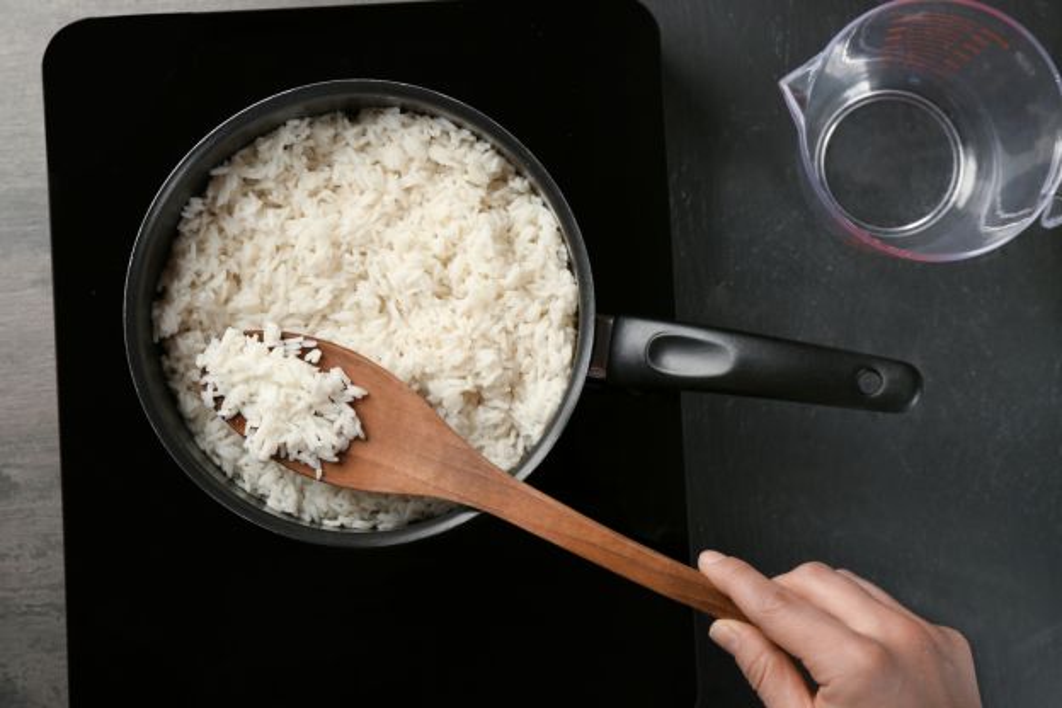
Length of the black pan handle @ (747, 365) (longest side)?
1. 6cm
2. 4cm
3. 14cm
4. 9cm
3.
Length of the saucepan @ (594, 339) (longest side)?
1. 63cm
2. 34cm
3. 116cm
2.
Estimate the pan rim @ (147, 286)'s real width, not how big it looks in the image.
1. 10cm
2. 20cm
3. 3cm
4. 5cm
2.
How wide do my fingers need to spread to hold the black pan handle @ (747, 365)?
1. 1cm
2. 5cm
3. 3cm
3.
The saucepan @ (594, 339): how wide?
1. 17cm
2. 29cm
1.
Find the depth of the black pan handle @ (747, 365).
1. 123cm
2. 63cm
2.
